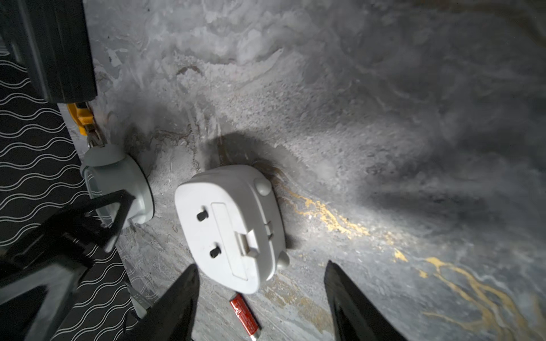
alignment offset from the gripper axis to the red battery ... Left 1 in and down 6 in
